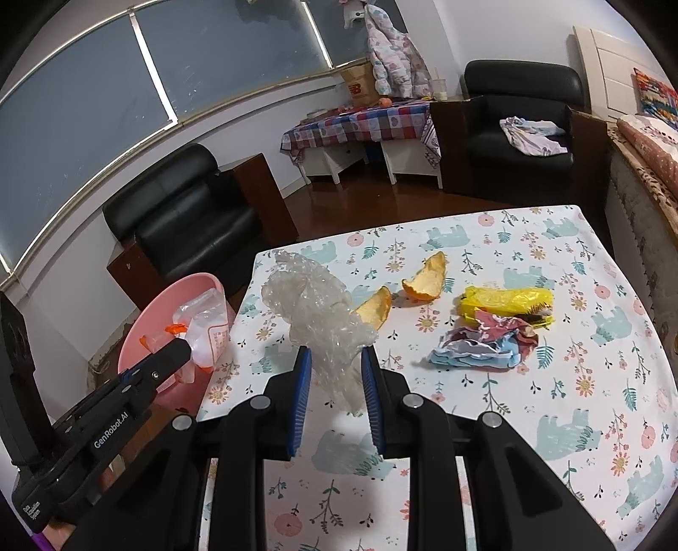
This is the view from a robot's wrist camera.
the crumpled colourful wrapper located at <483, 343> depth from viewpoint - 168 millimeters
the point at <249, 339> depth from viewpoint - 296 millimeters
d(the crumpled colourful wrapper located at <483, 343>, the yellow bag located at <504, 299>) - 60 millimeters
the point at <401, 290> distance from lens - 281 millimeters
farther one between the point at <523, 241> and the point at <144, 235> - the point at <144, 235>
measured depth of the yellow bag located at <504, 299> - 198 millimeters
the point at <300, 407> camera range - 83 millimeters
